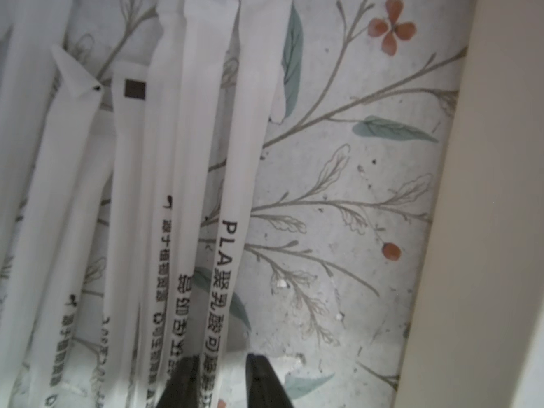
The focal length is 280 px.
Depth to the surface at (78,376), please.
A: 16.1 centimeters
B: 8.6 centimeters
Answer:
B
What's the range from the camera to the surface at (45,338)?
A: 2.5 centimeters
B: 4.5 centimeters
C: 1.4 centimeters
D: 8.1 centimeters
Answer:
D
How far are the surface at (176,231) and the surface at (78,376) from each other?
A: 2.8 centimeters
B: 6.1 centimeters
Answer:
B
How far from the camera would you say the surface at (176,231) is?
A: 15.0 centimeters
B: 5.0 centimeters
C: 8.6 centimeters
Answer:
C
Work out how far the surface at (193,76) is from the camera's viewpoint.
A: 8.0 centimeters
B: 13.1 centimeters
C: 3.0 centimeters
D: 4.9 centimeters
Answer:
A
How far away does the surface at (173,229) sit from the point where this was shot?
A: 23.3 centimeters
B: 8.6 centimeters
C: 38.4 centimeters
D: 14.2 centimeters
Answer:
B
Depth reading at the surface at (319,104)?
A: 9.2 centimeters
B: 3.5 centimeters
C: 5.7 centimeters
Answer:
A
